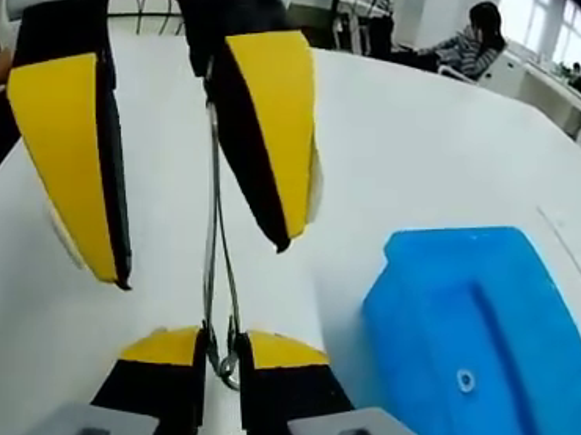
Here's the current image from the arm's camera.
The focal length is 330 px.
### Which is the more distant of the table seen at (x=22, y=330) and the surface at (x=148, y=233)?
the surface at (x=148, y=233)

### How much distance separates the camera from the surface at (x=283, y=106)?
roughly 2.8 inches

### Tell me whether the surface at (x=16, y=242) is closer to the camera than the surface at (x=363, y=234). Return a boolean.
true

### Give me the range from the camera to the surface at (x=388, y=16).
roughly 78.4 inches

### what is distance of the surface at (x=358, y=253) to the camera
roughly 8.7 inches

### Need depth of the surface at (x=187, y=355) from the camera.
roughly 3.4 inches

